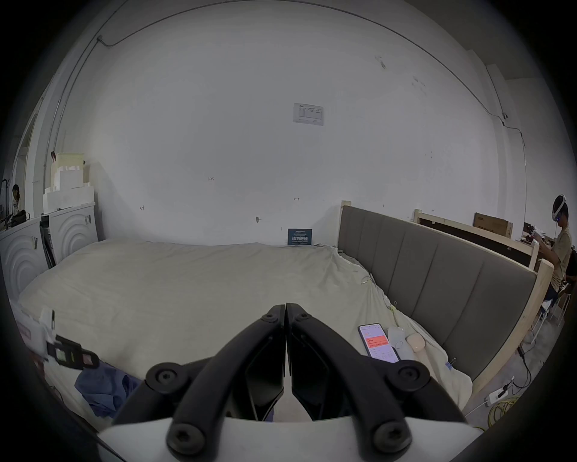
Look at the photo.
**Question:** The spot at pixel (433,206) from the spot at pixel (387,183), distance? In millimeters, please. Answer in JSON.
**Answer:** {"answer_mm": 709}

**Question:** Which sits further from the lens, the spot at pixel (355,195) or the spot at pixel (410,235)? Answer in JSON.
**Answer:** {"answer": "spot at pixel (355,195)"}

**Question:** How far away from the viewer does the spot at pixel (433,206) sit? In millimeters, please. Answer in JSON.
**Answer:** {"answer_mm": 1354}

